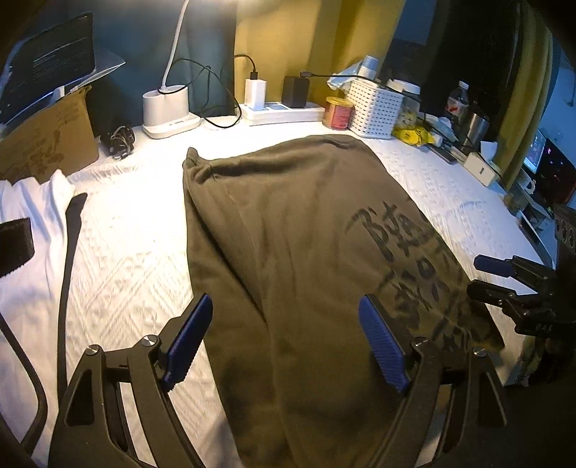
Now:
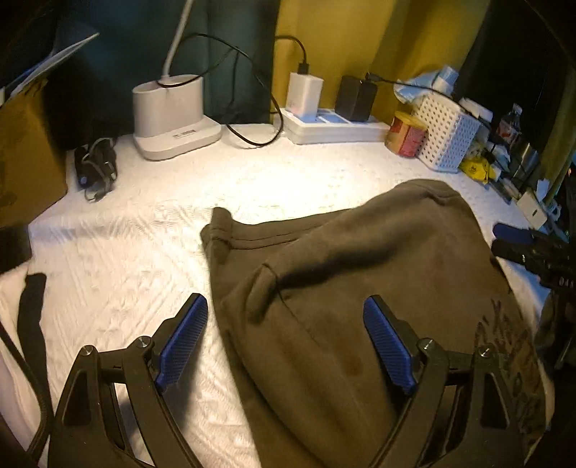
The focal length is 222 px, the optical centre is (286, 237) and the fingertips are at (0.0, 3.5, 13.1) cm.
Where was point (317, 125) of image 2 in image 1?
[263, 112]
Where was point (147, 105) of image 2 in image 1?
[152, 105]
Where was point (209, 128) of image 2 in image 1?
[192, 119]
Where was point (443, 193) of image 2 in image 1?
[344, 140]
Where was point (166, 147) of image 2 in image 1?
[165, 130]
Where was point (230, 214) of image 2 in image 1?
[197, 152]
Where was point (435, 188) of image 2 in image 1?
[339, 138]
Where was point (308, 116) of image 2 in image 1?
[257, 106]
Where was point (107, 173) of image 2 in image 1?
[129, 143]
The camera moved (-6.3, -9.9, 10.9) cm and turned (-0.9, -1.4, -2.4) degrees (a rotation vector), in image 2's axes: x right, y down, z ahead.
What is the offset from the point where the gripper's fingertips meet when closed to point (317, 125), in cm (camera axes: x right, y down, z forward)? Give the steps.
Same point in image 1: (263, 112)
Lens distortion: too large to triangulate
Depth by eye: about 24.9 cm
Right of the camera: about 3.8 cm
Down from the camera: about -13.9 cm
From the fingertips = (right, down, depth) - fingertips = (3.8, -13.9, 24.9) - (0.0, 3.5, 13.1) = (3.8, -17.4, 11.8) cm
Would closing now pinch that exact spot? no
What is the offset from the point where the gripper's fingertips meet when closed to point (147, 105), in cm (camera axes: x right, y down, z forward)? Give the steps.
Same point in image 1: (152, 105)
Lens distortion: too large to triangulate
Depth by eye: about 17.6 cm
Right of the camera: about -15.5 cm
Down from the camera: about -14.6 cm
From the fingertips = (right, down, depth) - fingertips = (-15.5, -14.6, 17.6) - (0.0, 3.5, 13.1) = (-15.5, -18.1, 4.5) cm
Would closing now pinch that exact spot? no
